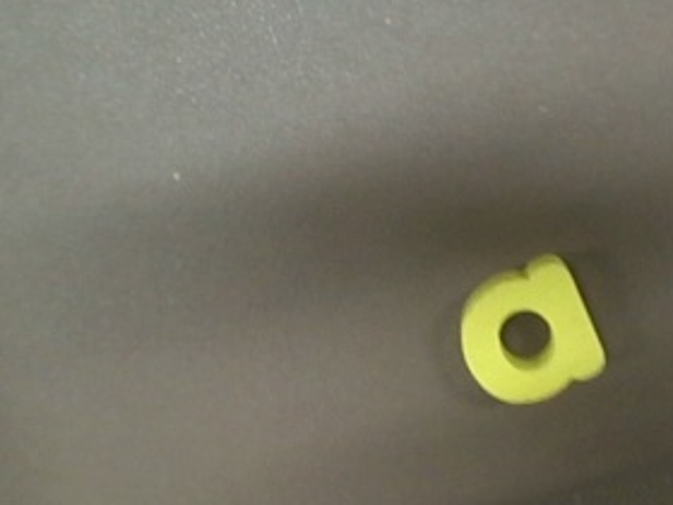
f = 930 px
Report the depth value at the surface at x=525, y=260. A rough figure will do. Tell me briefly.
Close to 179 mm.

Say the depth of the surface at x=575, y=284. A rough figure will do. Answer in a sentence.
I'd estimate 180 mm.

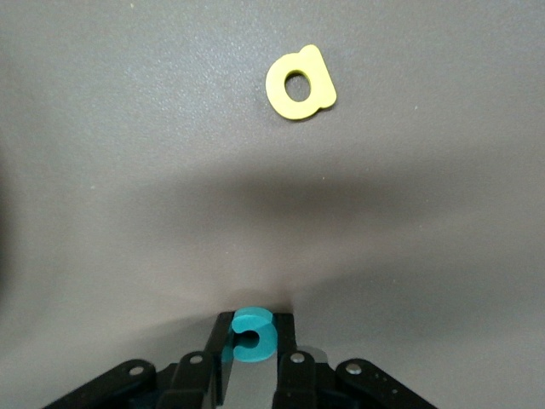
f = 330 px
Report the depth value at the surface at x=253, y=241. A rough figure will do. Tell me briefly.
Close to 148 mm.

Say the depth of the surface at x=312, y=69. A rough figure will do. Answer in a sentence.
I'd estimate 128 mm.

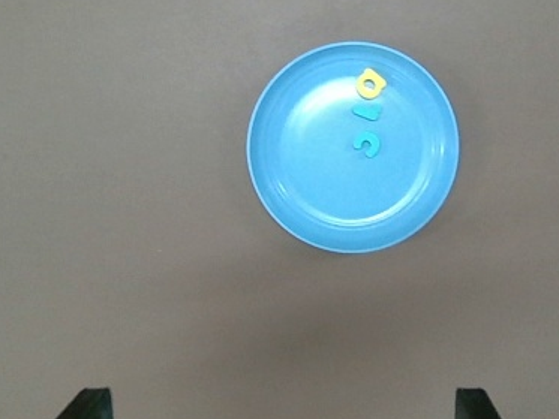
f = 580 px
Report the depth value at the surface at x=555, y=386. A rough figure will do. Tell me briefly.
Close to 586 mm.

Say the depth of the surface at x=39, y=184. A rough figure will do. Answer in a sentence.
I'd estimate 587 mm.

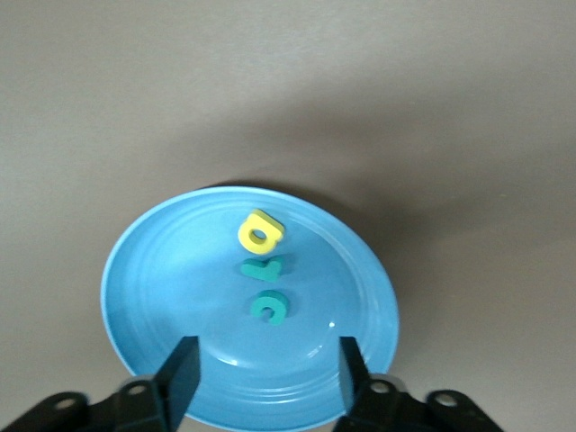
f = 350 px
Report the depth value at the surface at x=155, y=138. A rough figure will do. Tell me briefly.
Close to 214 mm.

Say the depth of the surface at x=454, y=404. A rough figure will do. Answer in a sentence.
I'd estimate 100 mm.

